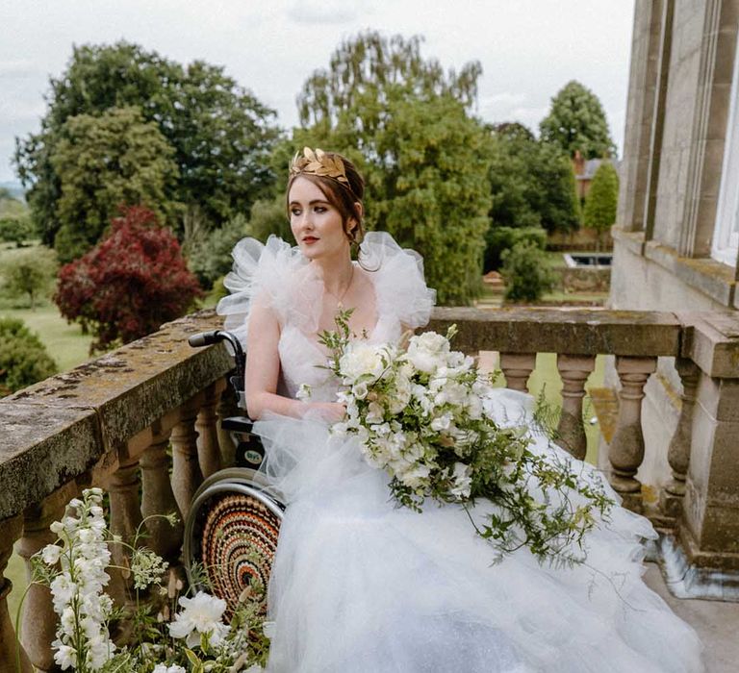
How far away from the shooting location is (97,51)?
33.8 meters

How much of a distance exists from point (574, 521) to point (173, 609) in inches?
45.9

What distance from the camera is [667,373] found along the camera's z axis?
18.9 ft

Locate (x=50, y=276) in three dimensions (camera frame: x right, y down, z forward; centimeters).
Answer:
(-1439, -271, 2991)

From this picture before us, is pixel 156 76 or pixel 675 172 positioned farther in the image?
pixel 156 76

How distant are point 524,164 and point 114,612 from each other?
42.0 m

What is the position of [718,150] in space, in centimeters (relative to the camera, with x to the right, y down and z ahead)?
(269, -144, 511)

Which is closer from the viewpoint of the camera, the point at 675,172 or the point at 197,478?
the point at 197,478

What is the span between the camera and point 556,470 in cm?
208

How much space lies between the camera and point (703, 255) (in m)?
5.40

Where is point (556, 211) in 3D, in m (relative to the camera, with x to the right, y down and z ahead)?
(11.82, -7.87, 41.88)

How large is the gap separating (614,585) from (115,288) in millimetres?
15108

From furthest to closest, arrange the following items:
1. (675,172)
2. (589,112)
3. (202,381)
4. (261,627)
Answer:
1. (589,112)
2. (675,172)
3. (202,381)
4. (261,627)

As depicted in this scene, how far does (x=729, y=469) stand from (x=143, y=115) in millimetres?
36161

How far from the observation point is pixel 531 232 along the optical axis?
35688mm

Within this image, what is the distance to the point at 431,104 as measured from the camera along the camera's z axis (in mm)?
20406

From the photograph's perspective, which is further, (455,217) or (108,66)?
(108,66)

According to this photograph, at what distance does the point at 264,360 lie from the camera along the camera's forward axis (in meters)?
2.32

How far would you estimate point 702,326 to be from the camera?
2744 millimetres

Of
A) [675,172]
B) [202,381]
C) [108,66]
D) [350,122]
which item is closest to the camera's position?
[202,381]

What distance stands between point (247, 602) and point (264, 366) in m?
0.77

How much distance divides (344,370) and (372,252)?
118 cm

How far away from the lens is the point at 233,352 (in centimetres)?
282
